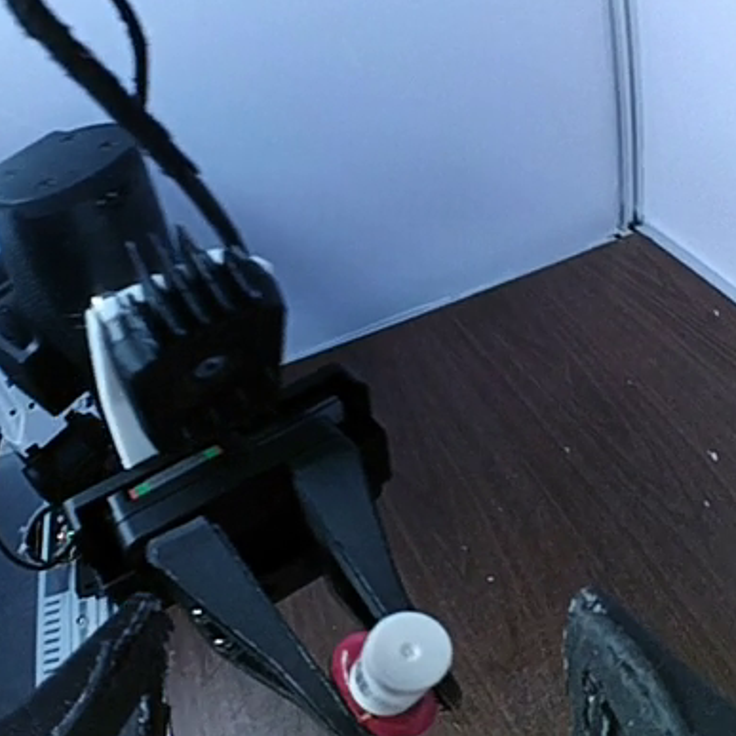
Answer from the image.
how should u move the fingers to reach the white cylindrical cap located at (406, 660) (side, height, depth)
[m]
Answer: Right 0.007 meters / down 0.011 meters / forward 0.001 meters
